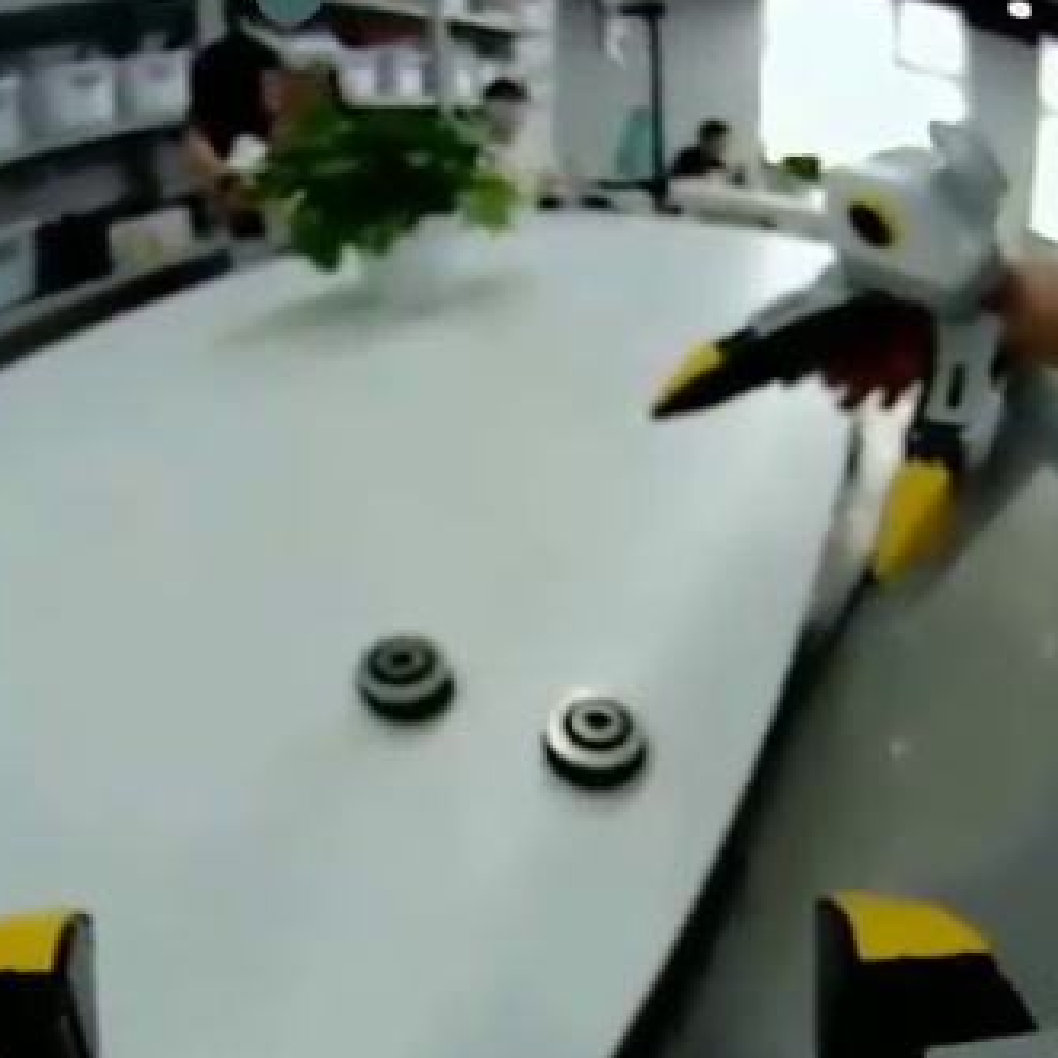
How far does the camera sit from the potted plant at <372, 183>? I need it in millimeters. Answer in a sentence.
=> Looking through the camera, the potted plant at <372, 183> is about 731 mm away.
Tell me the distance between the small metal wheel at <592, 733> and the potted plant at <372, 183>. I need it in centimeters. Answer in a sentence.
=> The potted plant at <372, 183> lies at a distance from the small metal wheel at <592, 733> of about 75.2 cm.
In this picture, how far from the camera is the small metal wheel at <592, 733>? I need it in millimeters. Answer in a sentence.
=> Relative to the camera, the small metal wheel at <592, 733> sits at a depth of 270 mm.
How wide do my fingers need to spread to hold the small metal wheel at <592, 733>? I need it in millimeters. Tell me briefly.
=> The small metal wheel at <592, 733> is roughly 41 mm across.
